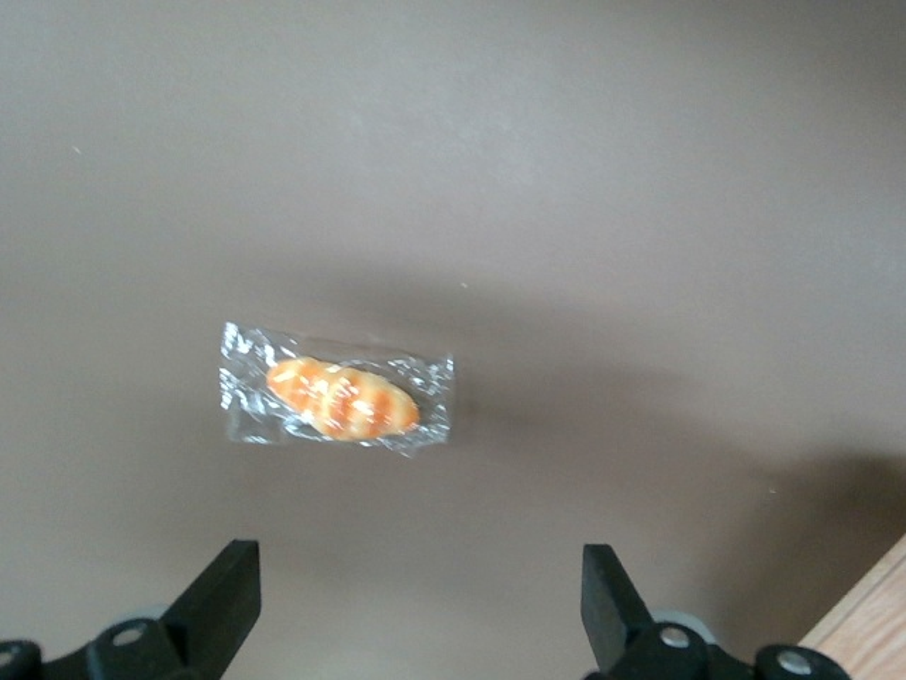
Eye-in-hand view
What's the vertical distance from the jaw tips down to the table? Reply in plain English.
The tips are 32.5 centimetres up.
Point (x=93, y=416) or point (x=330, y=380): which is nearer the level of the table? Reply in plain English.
It's point (x=93, y=416).
